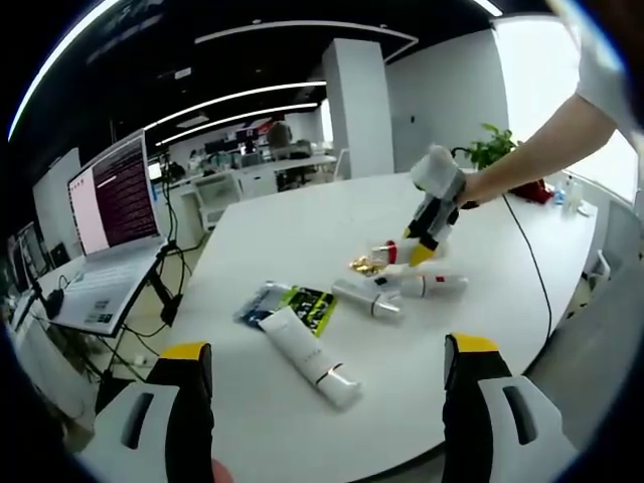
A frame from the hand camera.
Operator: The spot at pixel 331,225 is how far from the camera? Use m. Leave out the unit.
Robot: 0.65
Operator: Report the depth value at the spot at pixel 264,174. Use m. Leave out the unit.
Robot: 2.26
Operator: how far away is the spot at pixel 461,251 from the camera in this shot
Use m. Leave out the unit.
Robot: 0.44
